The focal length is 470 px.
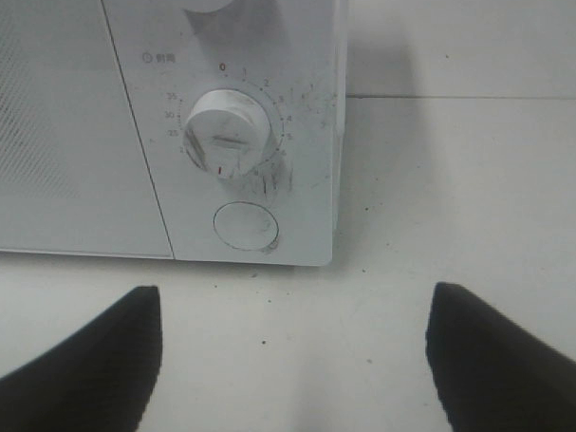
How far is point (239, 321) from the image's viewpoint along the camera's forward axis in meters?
0.27

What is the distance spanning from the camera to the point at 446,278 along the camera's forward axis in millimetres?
284

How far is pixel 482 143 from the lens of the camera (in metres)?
0.40

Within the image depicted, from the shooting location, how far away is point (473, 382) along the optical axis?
0.10 meters

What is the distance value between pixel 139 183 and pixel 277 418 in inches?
5.31

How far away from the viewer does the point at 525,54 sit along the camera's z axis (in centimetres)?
53.7

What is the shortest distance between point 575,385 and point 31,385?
84 millimetres

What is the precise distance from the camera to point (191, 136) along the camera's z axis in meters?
0.20

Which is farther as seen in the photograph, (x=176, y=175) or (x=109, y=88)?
(x=176, y=175)

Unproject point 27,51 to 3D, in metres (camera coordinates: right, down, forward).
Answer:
(-0.115, -0.073, 0.210)

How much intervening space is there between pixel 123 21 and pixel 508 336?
181mm

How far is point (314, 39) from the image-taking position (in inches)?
7.38

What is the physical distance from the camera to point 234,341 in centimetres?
25.9

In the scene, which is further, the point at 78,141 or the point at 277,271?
the point at 277,271

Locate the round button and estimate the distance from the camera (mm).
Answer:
[244,226], 259 mm

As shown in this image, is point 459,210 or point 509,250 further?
point 459,210

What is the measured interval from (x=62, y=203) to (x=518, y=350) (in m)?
0.25

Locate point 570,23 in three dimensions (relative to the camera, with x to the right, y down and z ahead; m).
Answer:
(0.370, -0.252, 0.610)
